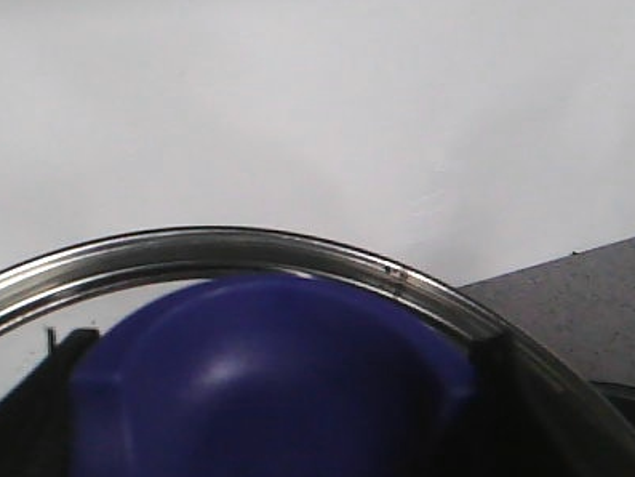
Q: Next: depth of the point at (266, 125) minus depth of the point at (27, 429). Report lengths in cm.
A: 30.7 centimeters
Q: Work out how far the point at (567, 175) is from the camera's viewpoint. Report lengths in cm.
A: 53.4 centimeters
Q: Would you say the point at (55, 85) lies more than 20 centimeters from where the camera is? (Y/N)
A: Y
Q: Next, the distance between the point at (55, 85) and the point at (111, 400). Report lengths in cm.
A: 26.7 centimeters
Q: Judging by depth only, is the point at (111, 400) nearer to the viewer than the point at (31, 112)? (Y/N)
A: Y
Q: Find the depth of the point at (447, 448). Report lengths in cm.
A: 11.0 centimeters
Q: How distant is the point at (567, 175) from the point at (31, 112)? Report lengths in cm.
A: 35.1 centimeters
